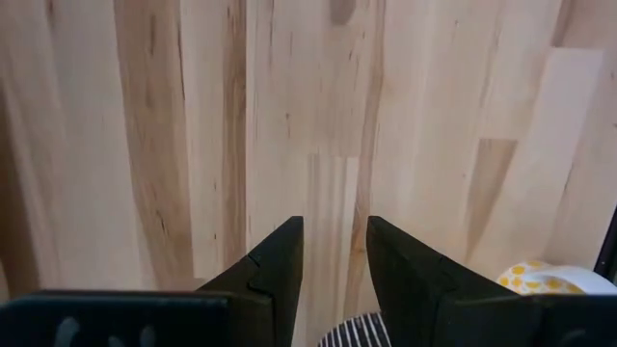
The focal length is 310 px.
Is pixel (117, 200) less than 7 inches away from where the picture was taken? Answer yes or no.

no

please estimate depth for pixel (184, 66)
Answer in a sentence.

Pixel (184, 66) appears at a camera distance of 8.6 inches.

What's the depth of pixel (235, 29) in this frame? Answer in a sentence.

Measured from the camera, pixel (235, 29) is 8.4 inches away.

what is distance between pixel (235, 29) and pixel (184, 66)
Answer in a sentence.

Pixel (235, 29) and pixel (184, 66) sit about 1.8 inches from each other.

